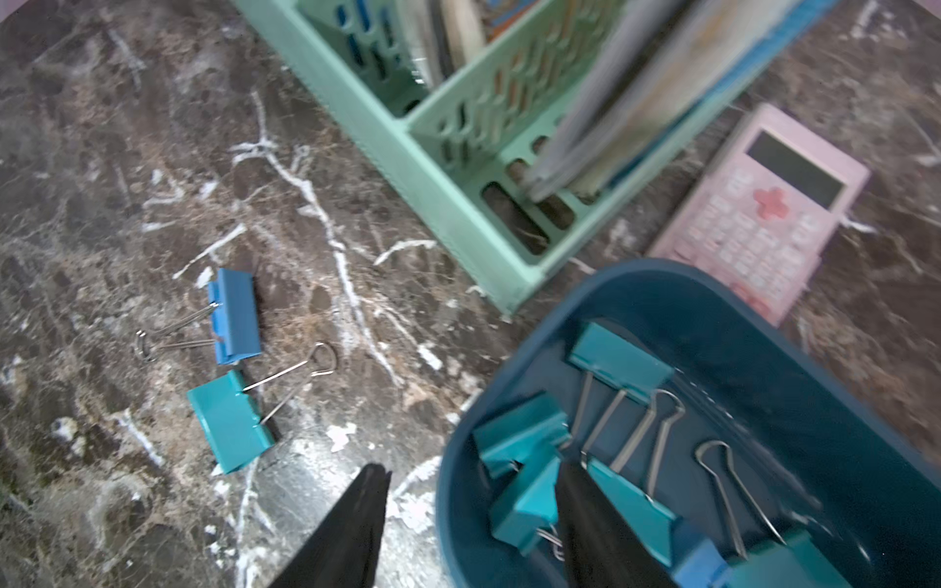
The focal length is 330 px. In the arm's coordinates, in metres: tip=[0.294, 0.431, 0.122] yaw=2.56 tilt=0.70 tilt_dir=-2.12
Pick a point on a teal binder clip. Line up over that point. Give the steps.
Teal binder clip: at (239, 437)
Where the gripper would land: (471, 433)
Gap right in the picture ≈ -0.135 m
Gap up in the picture ≈ -0.005 m
Picture right, in the arm's axes = (cos(yaw), sin(yaw)) = (cos(2.56), sin(2.56)) = (-0.836, 0.549)
Picture up, in the arm's axes = (-sin(yaw), cos(yaw)) = (-0.549, -0.836)
Move = gap right × picture right + gap up × picture up = -0.135 × (-0.836, 0.549) + (-0.005) × (-0.549, -0.836) = (0.116, -0.070) m
New position = tip + move = (0.294, 0.431) + (0.116, -0.070) = (0.410, 0.361) m
Length of the move = √(0.116² + (-0.070)²) = 0.135 m
Lined up to begin with (within 0.02 m)? 0.135 ≥ 0.02, so no
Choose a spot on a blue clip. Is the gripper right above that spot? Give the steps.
Blue clip: at (507, 437)
Where the gripper would land: (471, 433)
Gap right in the picture ≈ 0.020 m
Gap up in the picture ≈ -0.001 m
Picture right, in the arm's axes = (cos(yaw), sin(yaw)) = (cos(2.56), sin(2.56)) = (-0.836, 0.549)
Picture up, in the arm's axes = (-sin(yaw), cos(yaw)) = (-0.549, -0.836)
Move = gap right × picture right + gap up × picture up = 0.020 × (-0.836, 0.549) + (-0.001) × (-0.549, -0.836) = (-0.016, 0.012) m
New position = tip + move = (0.294, 0.431) + (-0.016, 0.012) = (0.278, 0.443) m
Length of the move = √((-0.016)² + 0.012²) = 0.02000 m
Lined up (within 0.02 m)? 0.02000 ≥ 0.02, so no
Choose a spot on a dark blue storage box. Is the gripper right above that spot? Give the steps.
Dark blue storage box: at (831, 472)
Where the gripper would land: (471, 433)
Gap right in the picture ≈ 0.185 m
Gap up in the picture ≈ -0.015 m
Picture right, in the arm's axes = (cos(yaw), sin(yaw)) = (cos(2.56), sin(2.56)) = (-0.836, 0.549)
Picture up, in the arm's axes = (-sin(yaw), cos(yaw)) = (-0.549, -0.836)
Move = gap right × picture right + gap up × picture up = 0.185 × (-0.836, 0.549) + (-0.015) × (-0.549, -0.836) = (-0.146, 0.114) m
New position = tip + move = (0.294, 0.431) + (-0.146, 0.114) = (0.148, 0.545) m
Length of the move = √((-0.146)² + 0.114²) = 0.185 m
Lined up (within 0.02 m)? 0.185 ≥ 0.02, so no
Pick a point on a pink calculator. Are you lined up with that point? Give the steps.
Pink calculator: at (779, 186)
Where the gripper would land: (471, 433)
Gap right in the picture ≈ 0.192 m
Gap up in the picture ≈ 0.138 m
Picture right, in the arm's axes = (cos(yaw), sin(yaw)) = (cos(2.56), sin(2.56)) = (-0.836, 0.549)
Picture up, in the arm's axes = (-sin(yaw), cos(yaw)) = (-0.549, -0.836)
Move = gap right × picture right + gap up × picture up = 0.192 × (-0.836, 0.549) + 0.138 × (-0.549, -0.836) = (-0.236, -0.010) m
New position = tip + move = (0.294, 0.431) + (-0.236, -0.010) = (0.058, 0.421) m
Length of the move = √((-0.236)² + (-0.010)²) = 0.236 m
Lined up (within 0.02 m)? 0.236 ≥ 0.02, so no
